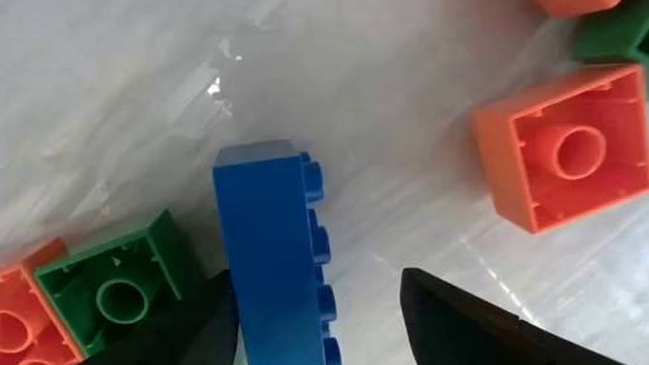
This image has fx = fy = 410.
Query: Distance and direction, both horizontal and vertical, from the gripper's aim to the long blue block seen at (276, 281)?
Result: 14 mm left, then 9 mm up
